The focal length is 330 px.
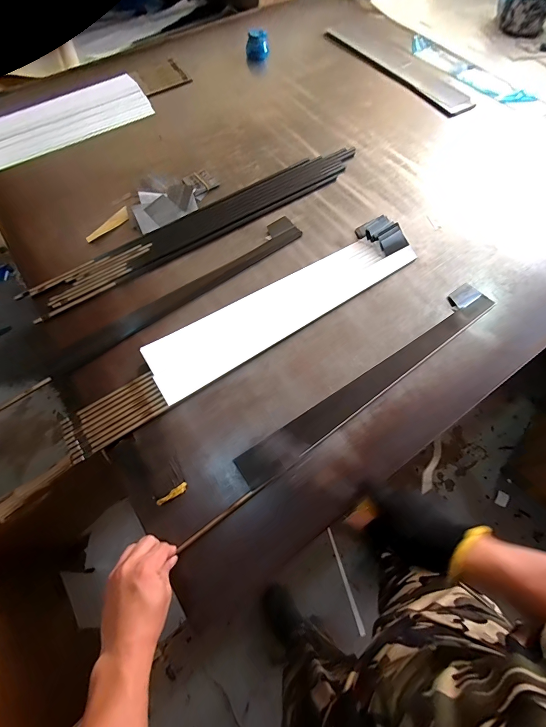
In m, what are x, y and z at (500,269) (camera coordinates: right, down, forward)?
(0.464, -0.191, 0.662)

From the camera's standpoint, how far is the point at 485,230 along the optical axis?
1.135 meters

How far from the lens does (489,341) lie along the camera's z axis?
601 mm

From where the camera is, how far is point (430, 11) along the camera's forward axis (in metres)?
1.090

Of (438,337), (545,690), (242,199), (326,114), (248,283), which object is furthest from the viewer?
(326,114)

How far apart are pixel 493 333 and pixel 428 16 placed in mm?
1220

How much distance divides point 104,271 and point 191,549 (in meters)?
0.897

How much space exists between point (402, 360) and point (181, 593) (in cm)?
103.0

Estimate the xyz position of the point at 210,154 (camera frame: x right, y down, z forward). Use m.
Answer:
(-0.159, -0.531, 0.824)

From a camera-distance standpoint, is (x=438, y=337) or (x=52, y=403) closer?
(x=438, y=337)

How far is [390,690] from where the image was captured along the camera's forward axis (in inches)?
13.23

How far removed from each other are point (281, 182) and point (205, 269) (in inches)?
12.61

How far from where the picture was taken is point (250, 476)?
51.2cm

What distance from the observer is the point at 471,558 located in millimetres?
357

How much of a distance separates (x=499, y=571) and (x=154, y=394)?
516mm

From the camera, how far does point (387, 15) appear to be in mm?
1168

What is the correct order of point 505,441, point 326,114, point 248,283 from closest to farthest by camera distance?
1. point 248,283
2. point 326,114
3. point 505,441

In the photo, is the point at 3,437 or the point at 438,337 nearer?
the point at 438,337

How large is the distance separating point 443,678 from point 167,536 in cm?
37.0

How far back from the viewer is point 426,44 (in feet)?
3.425

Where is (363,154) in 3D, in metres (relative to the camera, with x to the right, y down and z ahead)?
(0.229, -0.532, 0.826)

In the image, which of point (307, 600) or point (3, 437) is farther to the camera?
point (3, 437)

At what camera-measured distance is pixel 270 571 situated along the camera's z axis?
3.694 feet
